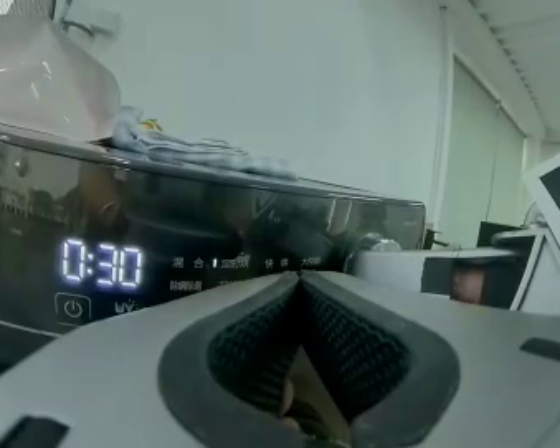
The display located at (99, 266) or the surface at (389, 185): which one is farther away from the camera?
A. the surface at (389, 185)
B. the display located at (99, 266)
A
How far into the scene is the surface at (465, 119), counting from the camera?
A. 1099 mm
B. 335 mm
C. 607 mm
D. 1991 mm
D
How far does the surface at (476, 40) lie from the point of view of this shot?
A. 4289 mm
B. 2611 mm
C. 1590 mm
C
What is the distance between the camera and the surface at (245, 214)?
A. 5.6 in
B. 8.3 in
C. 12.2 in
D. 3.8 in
A
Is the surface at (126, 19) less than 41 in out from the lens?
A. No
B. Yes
B
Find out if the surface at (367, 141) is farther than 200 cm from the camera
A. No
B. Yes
A
